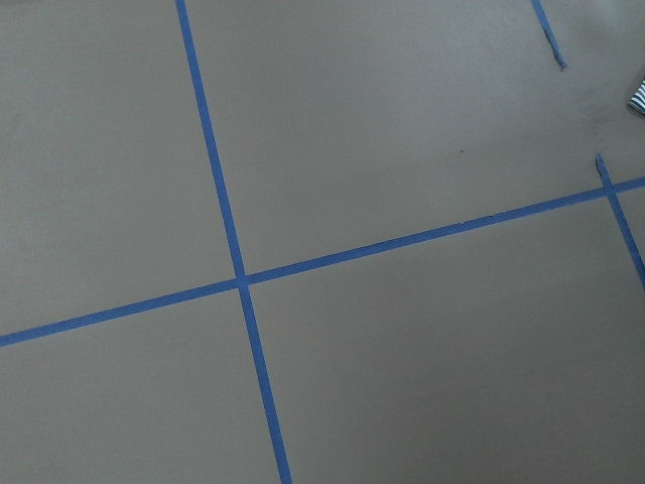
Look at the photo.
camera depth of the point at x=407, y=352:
46.2cm
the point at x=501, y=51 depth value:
53.1cm
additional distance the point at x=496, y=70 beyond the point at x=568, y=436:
7.4cm
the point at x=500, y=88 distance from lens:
52.2cm
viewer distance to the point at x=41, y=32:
51.3cm
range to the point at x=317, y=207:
48.7cm
